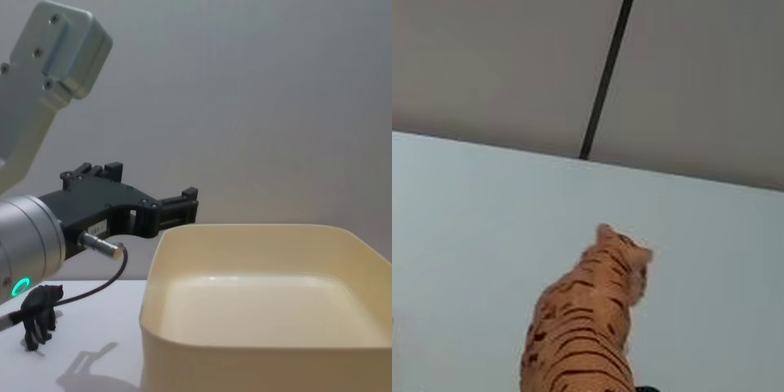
Prompt: Depth ordering question: pixel column 394, row 134 in front of pixel column 462, row 380 relative to the camera?
Response: no

Prompt: Quick one: pixel column 409, row 0 nearer the lens than pixel column 460, row 279?
Response: no

Prompt: Estimate the real-world distance between pixel column 394, row 134 and pixel column 462, row 380. Answer in cm. Digits only.
Response: 14.1

Prompt: Please tell me the depth of pixel column 514, row 48 as seen from the camera. Answer in cm. Digits only.
Response: 29.7

Prompt: depth of pixel column 737, row 350
Answer in cm. Digits only.
Response: 24.9

Prompt: i need the depth for pixel column 593, row 115
Answer in cm. Digits only.
Response: 32.0

Prompt: Based on this photo, what's the distance between pixel column 514, row 48 and pixel column 409, row 0 in cm? Digits only.
Response: 4.8

